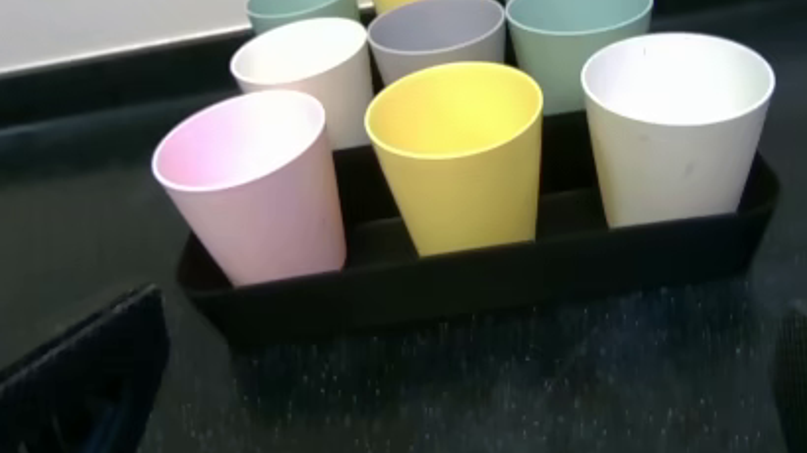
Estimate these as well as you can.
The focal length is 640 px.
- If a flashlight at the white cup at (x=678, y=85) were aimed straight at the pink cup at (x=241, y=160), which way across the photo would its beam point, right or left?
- left
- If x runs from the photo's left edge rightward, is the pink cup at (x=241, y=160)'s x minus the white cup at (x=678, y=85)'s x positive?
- no
